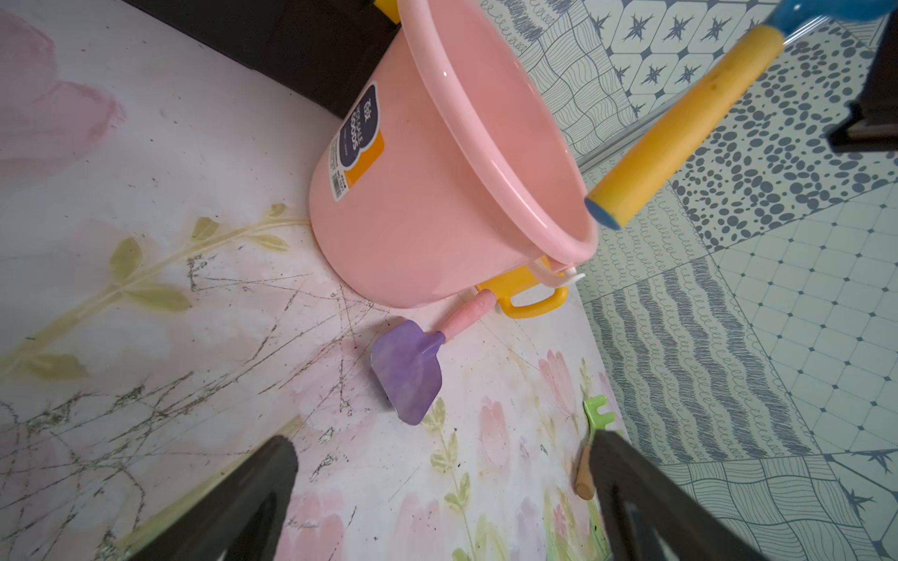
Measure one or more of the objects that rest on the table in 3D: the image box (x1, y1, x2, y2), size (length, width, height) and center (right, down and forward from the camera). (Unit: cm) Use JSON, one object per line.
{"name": "purple toy shovel", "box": [371, 290, 497, 425], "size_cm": [16.7, 7.0, 2.0], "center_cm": [-1.2, 6.0, 32.8]}

